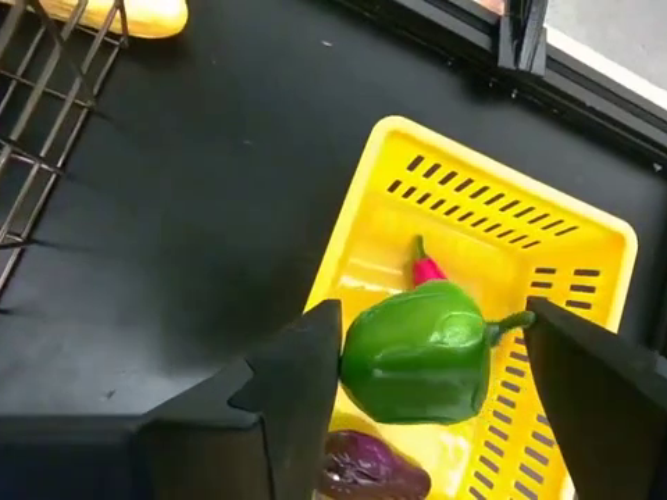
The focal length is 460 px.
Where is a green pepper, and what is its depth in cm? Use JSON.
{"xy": [421, 339], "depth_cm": 10.1}
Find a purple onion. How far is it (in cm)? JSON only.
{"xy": [366, 474], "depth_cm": 18.9}
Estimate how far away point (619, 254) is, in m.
0.182
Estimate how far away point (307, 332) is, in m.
0.086
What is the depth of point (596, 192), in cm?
24.7
